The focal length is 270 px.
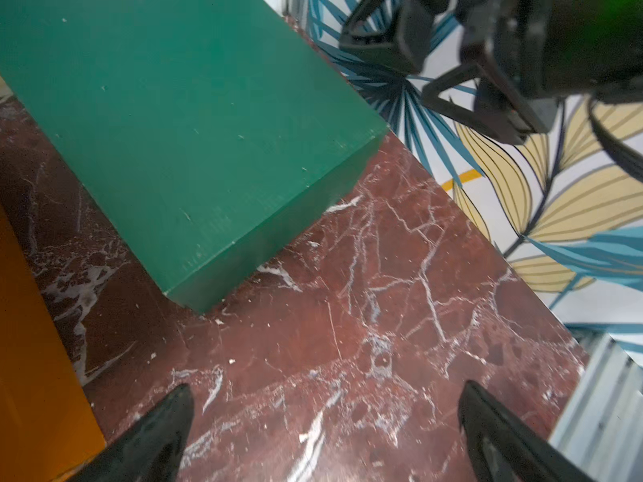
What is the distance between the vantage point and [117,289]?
0.29 m

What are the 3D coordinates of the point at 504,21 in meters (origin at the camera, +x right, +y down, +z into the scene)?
(0.072, -0.081, 0.105)

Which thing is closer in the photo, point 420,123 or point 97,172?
point 97,172

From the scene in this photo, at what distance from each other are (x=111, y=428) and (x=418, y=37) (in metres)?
0.36

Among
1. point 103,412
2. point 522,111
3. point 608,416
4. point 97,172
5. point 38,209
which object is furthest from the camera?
point 608,416

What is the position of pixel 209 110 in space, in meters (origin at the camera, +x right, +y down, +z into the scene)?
(-0.100, -0.108, 0.242)

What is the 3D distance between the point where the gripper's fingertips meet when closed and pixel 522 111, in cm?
16.2

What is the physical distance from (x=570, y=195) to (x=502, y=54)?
326 millimetres

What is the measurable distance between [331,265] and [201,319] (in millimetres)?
158

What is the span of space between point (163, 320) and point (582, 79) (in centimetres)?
35.2

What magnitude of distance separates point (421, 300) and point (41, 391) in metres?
0.37

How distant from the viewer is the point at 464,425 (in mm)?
91

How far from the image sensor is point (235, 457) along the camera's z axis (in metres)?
0.26

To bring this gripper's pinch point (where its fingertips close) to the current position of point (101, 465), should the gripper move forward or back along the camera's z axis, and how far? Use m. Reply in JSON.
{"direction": "back", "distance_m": 0.033}

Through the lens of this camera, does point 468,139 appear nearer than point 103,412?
No

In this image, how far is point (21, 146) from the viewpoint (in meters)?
0.32

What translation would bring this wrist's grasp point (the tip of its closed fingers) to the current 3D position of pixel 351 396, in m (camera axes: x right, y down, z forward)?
(0.030, 0.108, 0.197)

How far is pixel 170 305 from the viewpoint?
290mm

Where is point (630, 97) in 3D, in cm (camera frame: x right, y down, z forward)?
(12.2, -5.3, 10.4)

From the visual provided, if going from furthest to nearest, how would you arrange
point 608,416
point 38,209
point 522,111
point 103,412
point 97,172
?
point 608,416 → point 38,209 → point 103,412 → point 97,172 → point 522,111

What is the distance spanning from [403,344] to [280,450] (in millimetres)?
169

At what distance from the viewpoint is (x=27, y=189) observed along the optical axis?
30.4 cm

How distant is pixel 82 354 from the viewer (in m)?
0.26

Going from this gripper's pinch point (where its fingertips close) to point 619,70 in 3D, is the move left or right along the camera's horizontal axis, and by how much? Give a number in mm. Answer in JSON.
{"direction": "right", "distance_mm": 109}

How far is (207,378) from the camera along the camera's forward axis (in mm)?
273

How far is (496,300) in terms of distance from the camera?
14.58 inches
